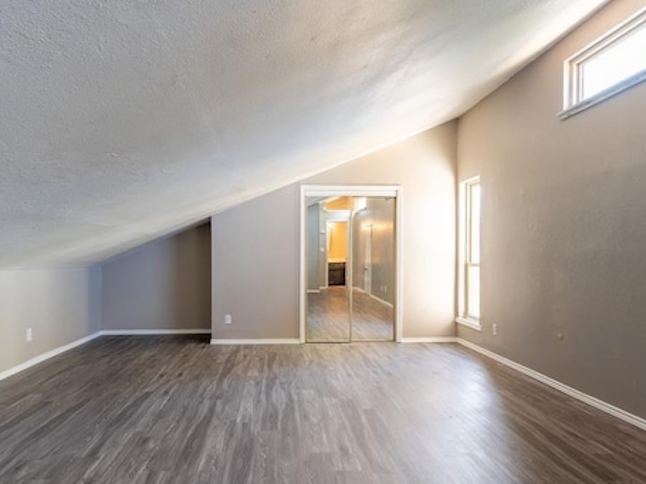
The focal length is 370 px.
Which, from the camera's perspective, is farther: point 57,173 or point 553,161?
point 553,161

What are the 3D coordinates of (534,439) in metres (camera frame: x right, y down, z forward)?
(1.31, 1.25, 2.42)

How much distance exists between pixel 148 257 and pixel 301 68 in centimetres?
455

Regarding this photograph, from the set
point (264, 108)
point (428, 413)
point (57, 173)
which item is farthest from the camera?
point (428, 413)

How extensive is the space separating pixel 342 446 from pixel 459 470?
634 mm

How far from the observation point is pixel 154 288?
207 inches

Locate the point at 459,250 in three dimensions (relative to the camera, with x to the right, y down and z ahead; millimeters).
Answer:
(1765, 135, 5145)

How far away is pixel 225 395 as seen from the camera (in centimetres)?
293

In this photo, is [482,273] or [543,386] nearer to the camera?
[543,386]

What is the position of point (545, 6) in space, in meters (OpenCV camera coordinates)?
(1.33, -1.43, 2.52)

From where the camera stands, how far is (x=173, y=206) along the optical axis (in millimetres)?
3116

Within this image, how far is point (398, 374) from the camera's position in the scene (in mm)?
3659

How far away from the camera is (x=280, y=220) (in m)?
4.89

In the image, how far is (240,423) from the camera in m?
2.42

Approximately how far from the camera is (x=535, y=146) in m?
3.86

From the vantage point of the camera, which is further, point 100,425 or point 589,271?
point 589,271

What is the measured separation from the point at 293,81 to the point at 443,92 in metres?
2.30

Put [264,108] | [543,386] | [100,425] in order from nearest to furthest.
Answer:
[264,108]
[100,425]
[543,386]

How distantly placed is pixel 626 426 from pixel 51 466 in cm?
365

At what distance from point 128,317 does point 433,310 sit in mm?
4431

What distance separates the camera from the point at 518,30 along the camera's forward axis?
2754 mm

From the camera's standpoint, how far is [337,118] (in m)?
2.68

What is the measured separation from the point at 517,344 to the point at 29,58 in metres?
4.36
